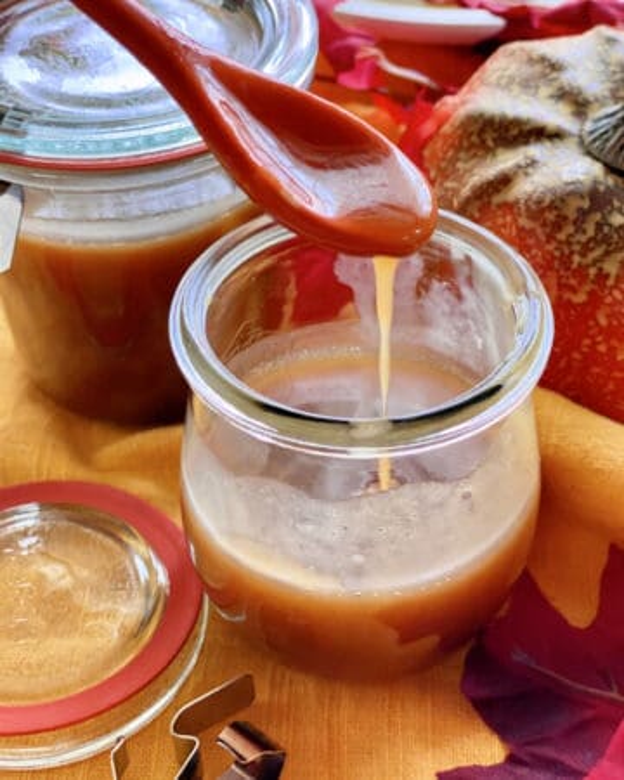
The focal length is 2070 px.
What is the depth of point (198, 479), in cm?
41.2
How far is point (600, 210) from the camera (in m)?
0.44
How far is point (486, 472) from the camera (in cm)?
40.5
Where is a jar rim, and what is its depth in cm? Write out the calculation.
Position in the image: (361, 429)
Opposite edges: (174, 349), (545, 363)
Apparent span = √((545 - 174)² + (363 - 349)²) = 371 px
Physical span ≈ 7.0 cm
Depth = focal length · physical span / apparent span = 2070 · 7.0 / 371 = 39.1 cm
